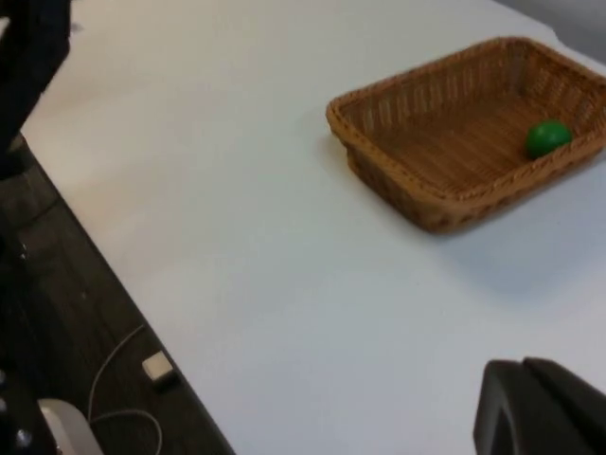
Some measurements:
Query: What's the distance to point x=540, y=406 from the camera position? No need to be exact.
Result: 98 millimetres.
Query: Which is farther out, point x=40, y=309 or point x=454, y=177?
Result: Point x=40, y=309.
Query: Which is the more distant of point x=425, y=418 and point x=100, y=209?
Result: Point x=100, y=209.
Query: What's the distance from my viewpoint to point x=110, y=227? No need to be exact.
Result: 554 millimetres.
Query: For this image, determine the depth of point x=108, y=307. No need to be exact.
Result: 1480 millimetres.
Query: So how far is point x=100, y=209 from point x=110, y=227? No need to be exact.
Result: 29 millimetres.
